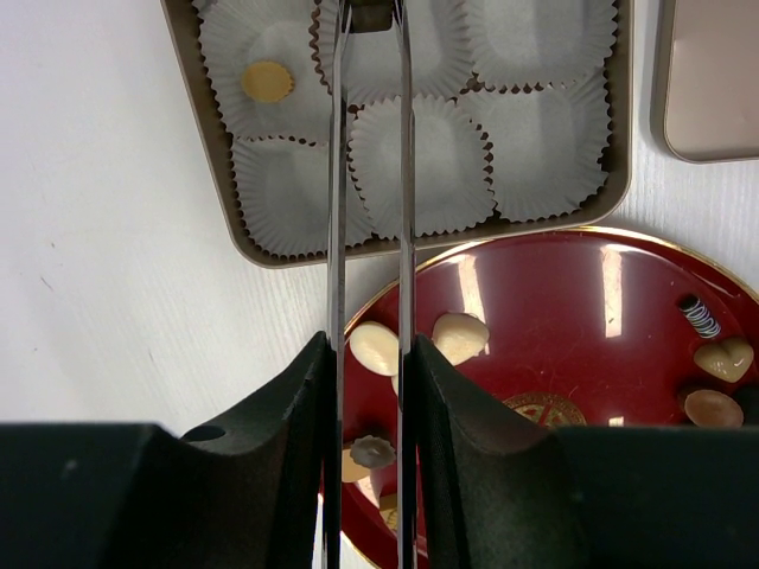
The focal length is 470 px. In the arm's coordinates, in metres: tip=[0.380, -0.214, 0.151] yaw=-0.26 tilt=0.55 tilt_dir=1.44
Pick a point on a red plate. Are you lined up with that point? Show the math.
Red plate: pixel (591, 344)
Going straight down, the gripper lands at: (390, 245)
Error right in the picture ~ 0.123 m
Error up in the picture ~ -0.059 m
Picture right, in the arm's axes = (cos(yaw), sin(yaw)) = (cos(-0.26), sin(-0.26)) = (0.966, -0.257)
Picture up, in the arm's axes = (-sin(yaw), cos(yaw)) = (0.257, 0.966)
Move = error right * picture right + error up * picture up = 0.123 * (0.966, -0.257) + (-0.059) * (0.257, 0.966) = (0.104, -0.089) m
New position = tip + move = (0.380, -0.214) + (0.104, -0.089) = (0.484, -0.303) m
Length of the move = sqrt(0.104**2 + (-0.089)**2) = 0.137 m
Lined up (within 0.02 m)? 0.137 >= 0.02, so no
